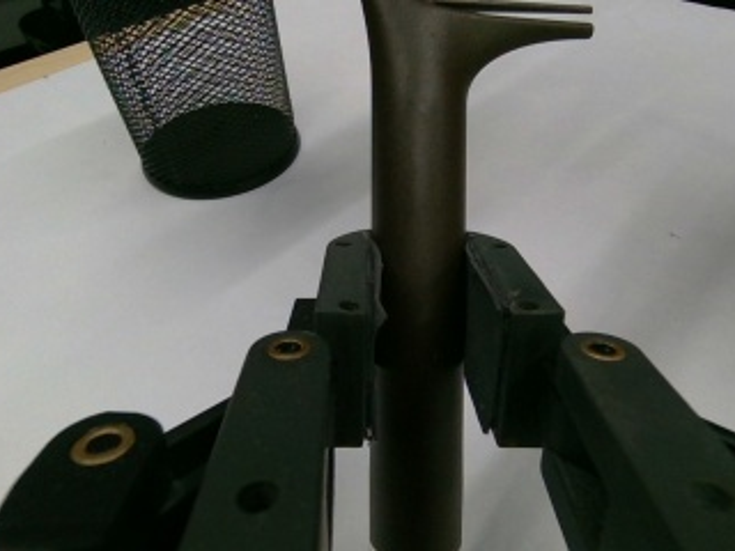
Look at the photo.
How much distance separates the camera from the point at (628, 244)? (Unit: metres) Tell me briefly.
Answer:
0.210 m from the camera.
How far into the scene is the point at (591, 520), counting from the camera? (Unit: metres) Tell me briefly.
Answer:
0.062 m from the camera.
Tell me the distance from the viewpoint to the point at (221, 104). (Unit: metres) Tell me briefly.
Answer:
Somewhere near 0.215 m.
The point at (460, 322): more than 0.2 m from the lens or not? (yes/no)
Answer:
no
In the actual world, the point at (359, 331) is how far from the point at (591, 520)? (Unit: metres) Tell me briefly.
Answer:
Roughly 0.039 m.
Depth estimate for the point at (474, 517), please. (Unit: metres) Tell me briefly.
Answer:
The depth is 0.141 m.
